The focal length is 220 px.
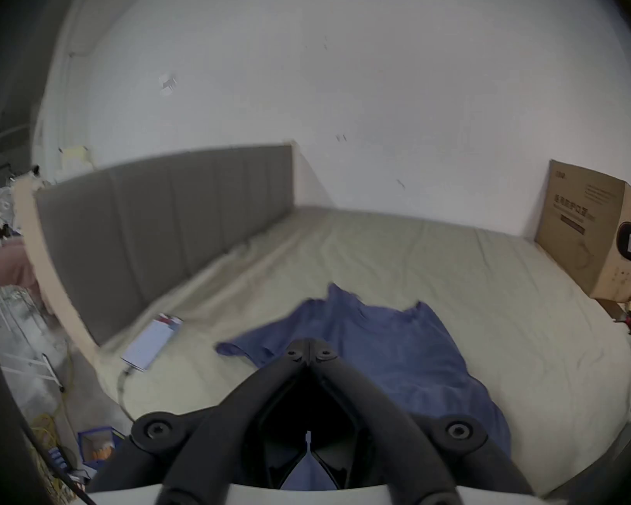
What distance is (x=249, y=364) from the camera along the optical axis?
1.129ft

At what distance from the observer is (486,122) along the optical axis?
0.771 metres

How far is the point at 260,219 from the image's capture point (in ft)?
2.928

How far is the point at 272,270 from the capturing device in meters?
0.624

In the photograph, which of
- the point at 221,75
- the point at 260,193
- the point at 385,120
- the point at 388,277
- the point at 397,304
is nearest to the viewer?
the point at 397,304

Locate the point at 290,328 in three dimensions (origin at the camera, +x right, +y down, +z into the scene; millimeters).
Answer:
(-46, 142, 393)

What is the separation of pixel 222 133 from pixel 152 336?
52.18 inches

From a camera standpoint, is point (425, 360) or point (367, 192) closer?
point (425, 360)

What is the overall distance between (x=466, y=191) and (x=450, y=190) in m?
0.092

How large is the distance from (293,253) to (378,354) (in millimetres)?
443

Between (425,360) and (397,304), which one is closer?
(425,360)

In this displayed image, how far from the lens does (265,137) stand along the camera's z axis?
1167 millimetres

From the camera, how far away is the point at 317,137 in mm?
1092

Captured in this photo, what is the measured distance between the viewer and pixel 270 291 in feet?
1.755

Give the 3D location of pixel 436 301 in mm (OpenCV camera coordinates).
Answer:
(305, 126, 496)

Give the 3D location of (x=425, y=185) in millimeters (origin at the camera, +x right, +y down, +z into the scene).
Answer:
(585, -346, 1035)

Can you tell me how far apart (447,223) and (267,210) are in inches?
36.84

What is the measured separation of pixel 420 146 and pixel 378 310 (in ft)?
2.992

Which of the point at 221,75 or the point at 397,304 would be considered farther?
the point at 221,75

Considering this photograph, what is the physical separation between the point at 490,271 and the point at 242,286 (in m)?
0.802

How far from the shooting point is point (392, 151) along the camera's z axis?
101.5cm

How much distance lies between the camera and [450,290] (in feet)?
1.742

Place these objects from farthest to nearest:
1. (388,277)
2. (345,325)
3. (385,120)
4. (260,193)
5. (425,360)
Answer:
(385,120), (260,193), (388,277), (345,325), (425,360)
